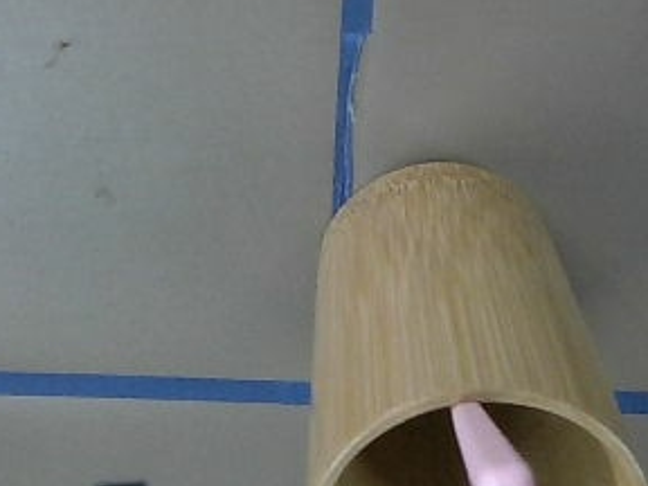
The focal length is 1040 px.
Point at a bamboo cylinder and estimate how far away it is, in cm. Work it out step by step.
Position in the image: (446, 307)
Endpoints: (313, 414), (617, 414)
Apparent size = 617 − 313 = 304 px
Real size ≈ 7.5 cm
Depth = focal length × real size ÷ apparent size = 1040 × 7.5 ÷ 304 = 25.7 cm
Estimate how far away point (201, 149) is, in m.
0.346
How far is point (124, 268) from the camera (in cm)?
36.2
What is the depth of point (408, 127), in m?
0.344
